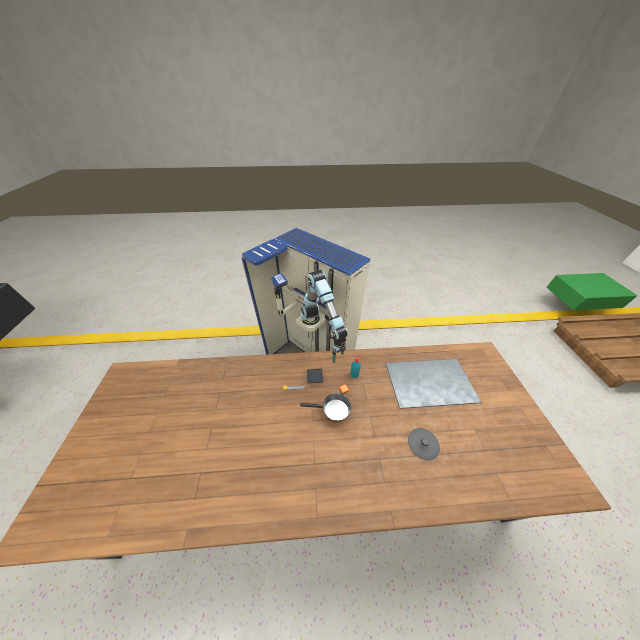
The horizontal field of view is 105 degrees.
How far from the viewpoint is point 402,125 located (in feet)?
27.055

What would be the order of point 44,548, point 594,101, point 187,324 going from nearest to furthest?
point 44,548, point 187,324, point 594,101

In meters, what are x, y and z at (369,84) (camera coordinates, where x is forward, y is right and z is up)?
(7.472, 1.510, 7.186)

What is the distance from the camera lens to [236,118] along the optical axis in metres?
7.818

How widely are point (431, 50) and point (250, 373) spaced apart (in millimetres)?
10394

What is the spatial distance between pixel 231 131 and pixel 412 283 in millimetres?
8212

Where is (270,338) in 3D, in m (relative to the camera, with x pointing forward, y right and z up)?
(2.566, -0.519, -0.194)

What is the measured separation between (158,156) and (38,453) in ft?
31.725

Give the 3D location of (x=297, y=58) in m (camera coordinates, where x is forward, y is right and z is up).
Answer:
(6.981, -0.642, 7.456)

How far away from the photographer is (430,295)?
374.5 cm

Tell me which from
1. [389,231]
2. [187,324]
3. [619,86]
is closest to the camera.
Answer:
[187,324]

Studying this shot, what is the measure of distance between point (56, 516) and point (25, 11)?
38.080ft

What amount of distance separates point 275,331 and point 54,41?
34.951ft

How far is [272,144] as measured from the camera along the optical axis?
8.368 m

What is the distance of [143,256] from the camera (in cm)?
451.6

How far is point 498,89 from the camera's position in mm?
7764

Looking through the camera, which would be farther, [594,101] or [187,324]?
[594,101]

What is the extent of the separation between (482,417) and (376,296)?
7.799 feet

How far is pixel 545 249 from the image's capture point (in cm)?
471.8

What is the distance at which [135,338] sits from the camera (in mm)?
3102

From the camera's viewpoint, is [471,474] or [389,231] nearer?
[471,474]

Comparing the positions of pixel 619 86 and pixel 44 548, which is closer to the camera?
pixel 44 548

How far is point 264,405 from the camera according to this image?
1623 millimetres
